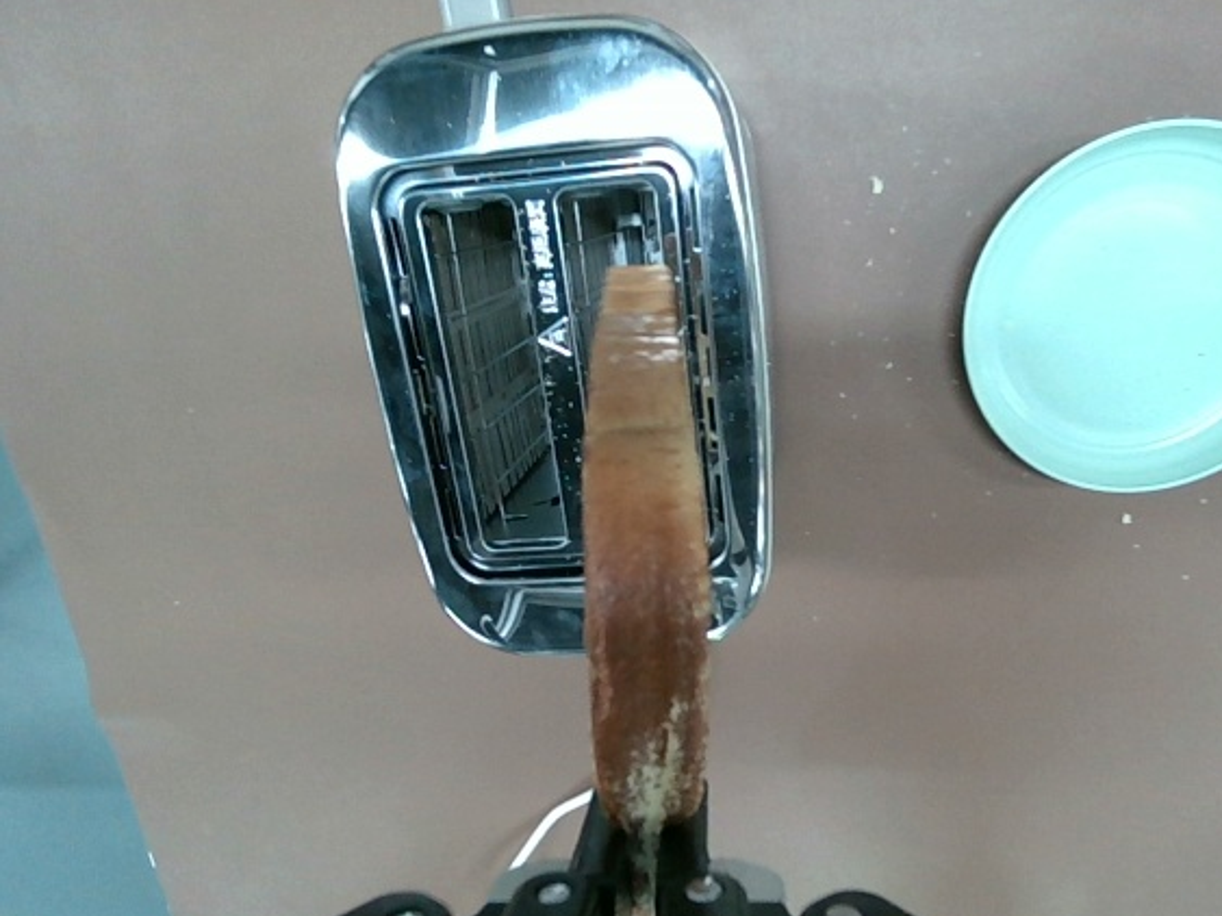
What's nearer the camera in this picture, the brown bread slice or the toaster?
the brown bread slice

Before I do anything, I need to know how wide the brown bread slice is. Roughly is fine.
roughly 2 centimeters

